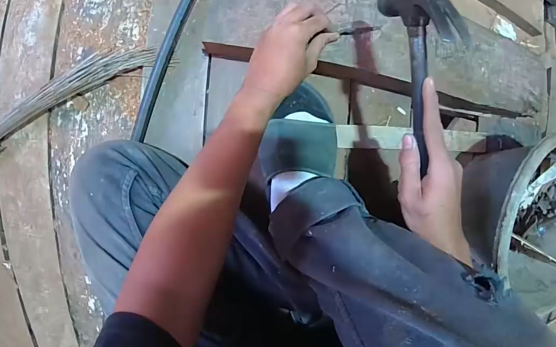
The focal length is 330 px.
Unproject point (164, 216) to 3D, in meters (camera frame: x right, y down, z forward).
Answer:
(-0.092, 0.034, 0.255)

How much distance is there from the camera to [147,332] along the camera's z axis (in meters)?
0.198

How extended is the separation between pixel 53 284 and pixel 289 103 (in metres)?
0.546

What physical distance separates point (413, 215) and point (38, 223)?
0.601 meters

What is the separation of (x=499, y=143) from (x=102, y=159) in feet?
2.115

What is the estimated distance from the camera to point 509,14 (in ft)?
1.546

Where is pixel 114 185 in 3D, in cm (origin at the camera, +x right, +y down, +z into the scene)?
(-18.3, 1.2, 33.6)

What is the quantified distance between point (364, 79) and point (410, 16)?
204mm

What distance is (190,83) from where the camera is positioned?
46.8 centimetres

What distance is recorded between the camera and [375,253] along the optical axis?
26.7 centimetres

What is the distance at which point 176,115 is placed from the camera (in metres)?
0.477

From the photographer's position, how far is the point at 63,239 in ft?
1.613

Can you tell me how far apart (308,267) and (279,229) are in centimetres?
8.4

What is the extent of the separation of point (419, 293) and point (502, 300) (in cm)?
6.4

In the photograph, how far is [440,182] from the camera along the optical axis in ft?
0.928

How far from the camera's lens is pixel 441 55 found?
412 millimetres

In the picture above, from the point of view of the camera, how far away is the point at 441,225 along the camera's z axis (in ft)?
0.953

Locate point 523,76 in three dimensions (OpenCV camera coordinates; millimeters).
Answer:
(411, -169, 425)
